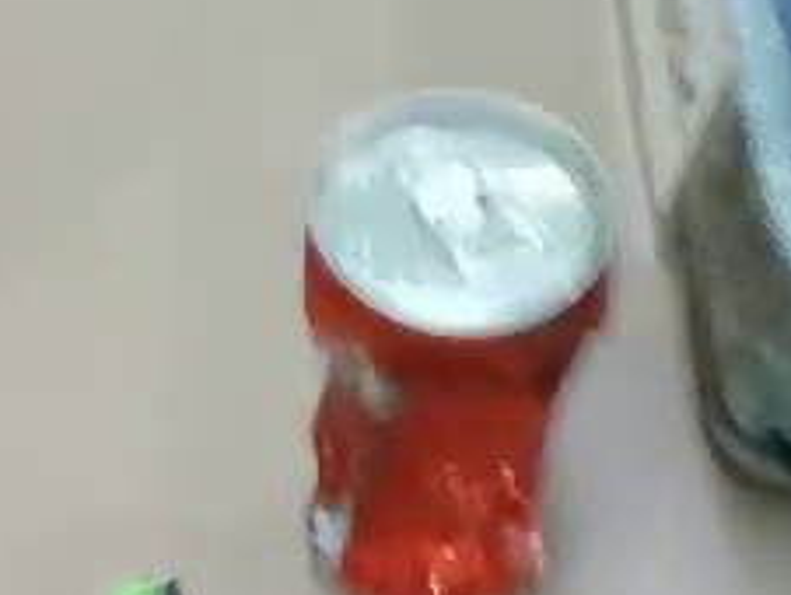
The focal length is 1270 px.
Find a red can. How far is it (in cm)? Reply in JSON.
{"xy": [456, 348], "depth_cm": 20.1}
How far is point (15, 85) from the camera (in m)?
0.40
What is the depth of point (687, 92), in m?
0.32
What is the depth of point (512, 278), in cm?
20.1
